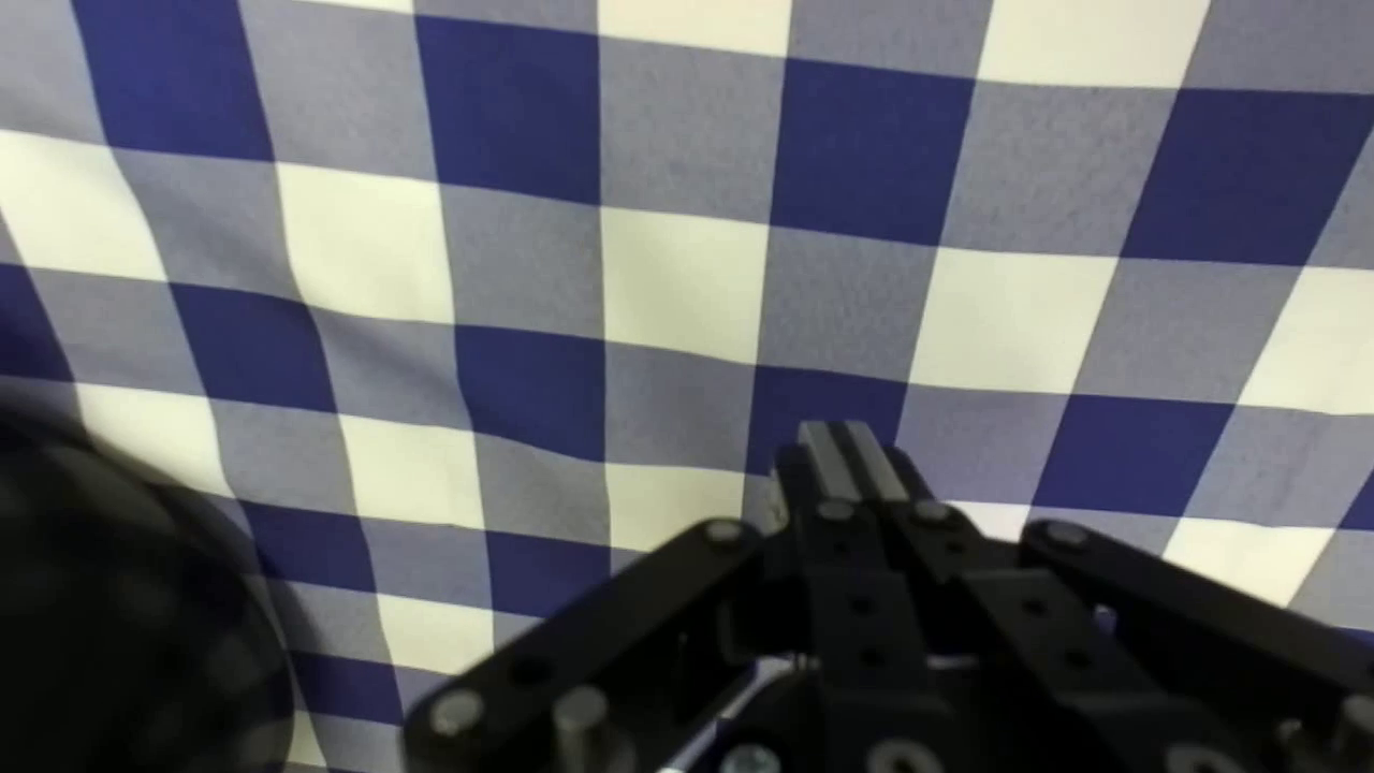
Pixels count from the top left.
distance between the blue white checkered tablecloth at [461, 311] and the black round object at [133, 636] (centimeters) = 14.7
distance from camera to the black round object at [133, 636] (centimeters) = 24.6
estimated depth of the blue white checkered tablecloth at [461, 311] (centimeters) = 22.9
